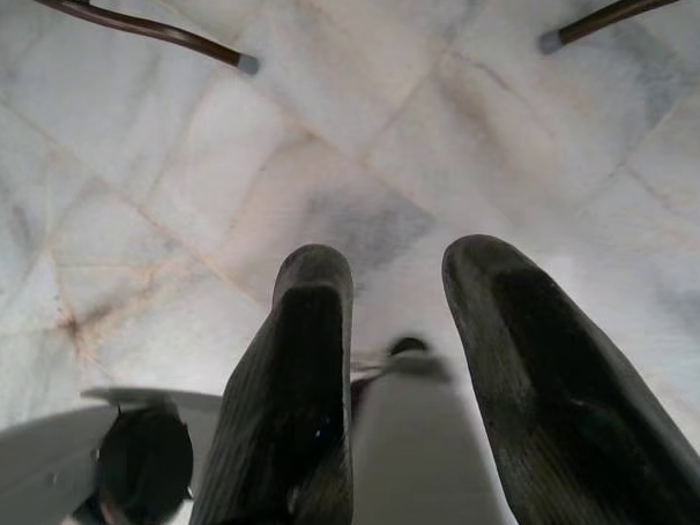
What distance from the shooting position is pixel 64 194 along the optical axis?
0.766 meters

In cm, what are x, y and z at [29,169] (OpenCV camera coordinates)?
(-54.8, -16.0, 78.7)

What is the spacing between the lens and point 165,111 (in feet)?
2.403

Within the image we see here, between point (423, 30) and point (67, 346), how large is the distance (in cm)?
74.0

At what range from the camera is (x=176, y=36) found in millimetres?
639

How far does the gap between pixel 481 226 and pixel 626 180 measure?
203mm

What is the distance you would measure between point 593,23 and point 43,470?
2.422 feet

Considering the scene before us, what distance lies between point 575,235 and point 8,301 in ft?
2.949

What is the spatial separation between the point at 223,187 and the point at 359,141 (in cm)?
21.8

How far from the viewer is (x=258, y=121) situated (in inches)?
27.58

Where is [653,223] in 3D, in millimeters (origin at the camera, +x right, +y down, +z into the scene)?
(407, -53, 622)

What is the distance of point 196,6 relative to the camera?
2.395ft

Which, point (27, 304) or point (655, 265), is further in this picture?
point (27, 304)

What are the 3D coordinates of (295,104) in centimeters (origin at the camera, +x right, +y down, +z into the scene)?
(-8.2, -23.6, 69.2)

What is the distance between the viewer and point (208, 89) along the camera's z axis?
2.354 feet

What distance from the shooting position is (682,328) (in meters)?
0.611

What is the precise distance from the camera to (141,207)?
732mm

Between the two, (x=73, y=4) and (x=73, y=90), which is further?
(x=73, y=90)

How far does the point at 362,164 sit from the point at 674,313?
46.5 centimetres

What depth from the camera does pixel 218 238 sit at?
704 mm

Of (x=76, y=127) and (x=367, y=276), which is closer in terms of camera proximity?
(x=367, y=276)
